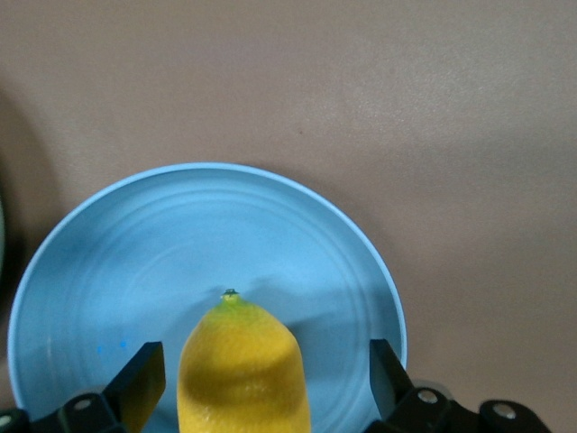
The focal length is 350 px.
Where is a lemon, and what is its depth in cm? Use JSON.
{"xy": [242, 370], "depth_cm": 14.4}
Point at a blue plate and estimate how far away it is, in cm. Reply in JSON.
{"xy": [298, 243], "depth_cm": 18.5}
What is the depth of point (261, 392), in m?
0.142
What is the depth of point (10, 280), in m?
0.192
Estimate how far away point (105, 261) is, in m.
0.181
